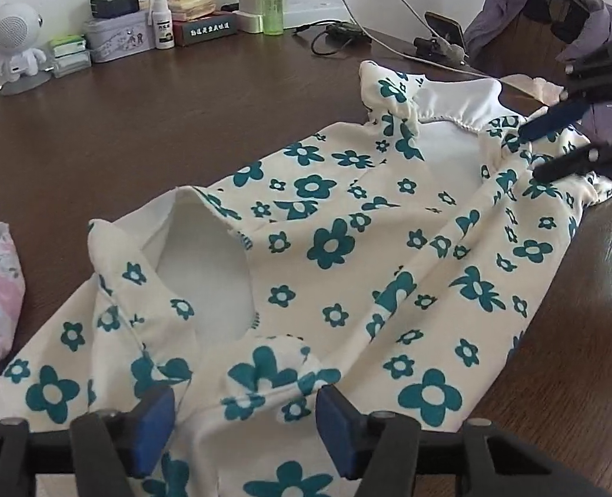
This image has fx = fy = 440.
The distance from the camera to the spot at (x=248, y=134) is 15.0 inches.
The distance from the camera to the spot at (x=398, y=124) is 13.6 inches.
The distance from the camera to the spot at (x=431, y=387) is 7.0 inches.
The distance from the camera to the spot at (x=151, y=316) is 7.6 inches.
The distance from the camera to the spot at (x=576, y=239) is 12.3 inches.
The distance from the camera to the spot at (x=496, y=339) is 8.0 inches.
